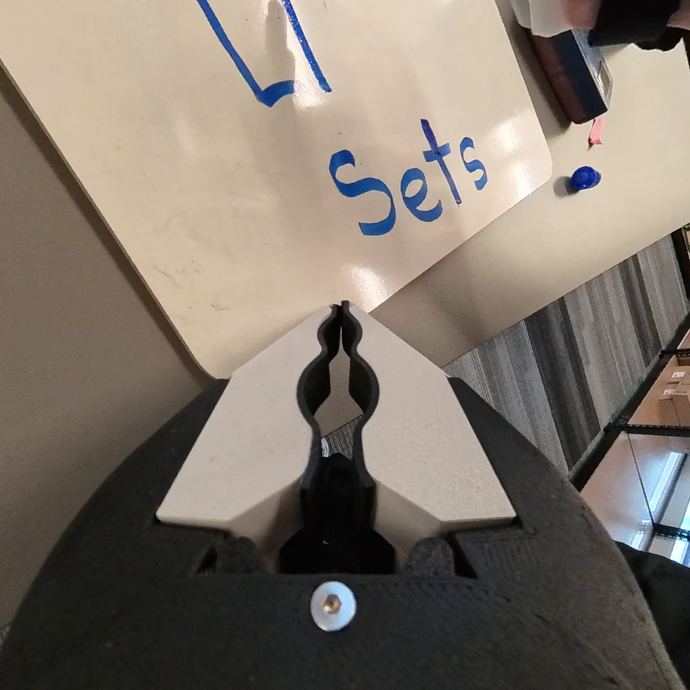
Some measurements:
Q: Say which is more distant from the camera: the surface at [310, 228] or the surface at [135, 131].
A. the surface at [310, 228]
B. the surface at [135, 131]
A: A
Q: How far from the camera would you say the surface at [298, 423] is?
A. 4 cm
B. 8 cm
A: B
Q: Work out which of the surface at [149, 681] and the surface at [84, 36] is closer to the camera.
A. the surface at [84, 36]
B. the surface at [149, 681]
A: B
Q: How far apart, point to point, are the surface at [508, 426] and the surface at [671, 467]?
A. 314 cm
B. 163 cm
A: A
